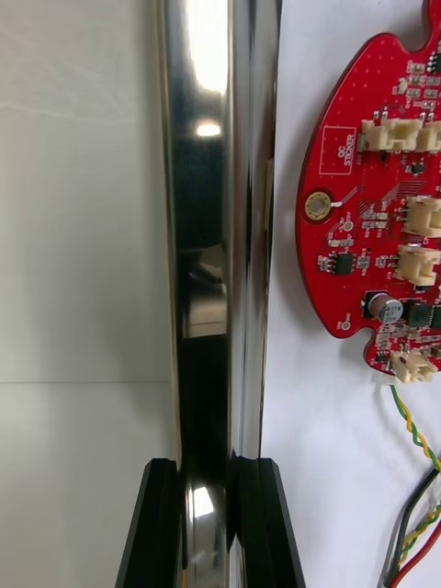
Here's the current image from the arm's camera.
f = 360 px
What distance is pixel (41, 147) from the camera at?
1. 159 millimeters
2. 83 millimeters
2.
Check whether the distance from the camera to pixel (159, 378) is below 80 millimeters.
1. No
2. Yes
1.
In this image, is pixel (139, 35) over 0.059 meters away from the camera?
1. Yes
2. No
1.
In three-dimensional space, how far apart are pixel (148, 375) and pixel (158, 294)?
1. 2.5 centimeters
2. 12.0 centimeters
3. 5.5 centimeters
1.
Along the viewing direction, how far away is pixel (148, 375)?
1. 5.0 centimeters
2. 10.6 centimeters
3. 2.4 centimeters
2.
